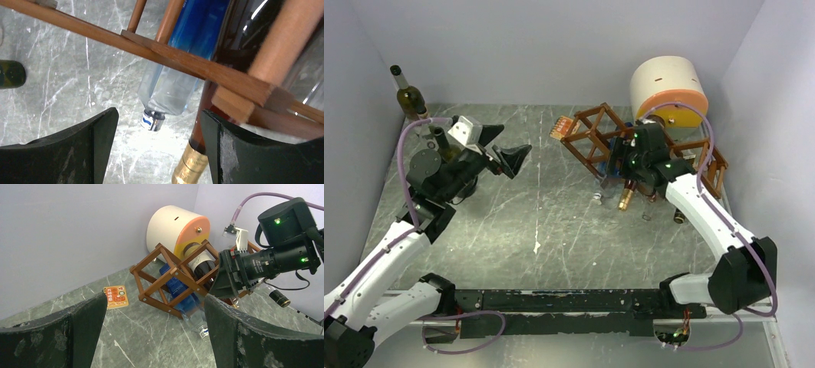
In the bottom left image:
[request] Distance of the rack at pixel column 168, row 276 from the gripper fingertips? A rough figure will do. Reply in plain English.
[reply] Distance from the fingertips to the rack at pixel column 168, row 276: 261 millimetres.
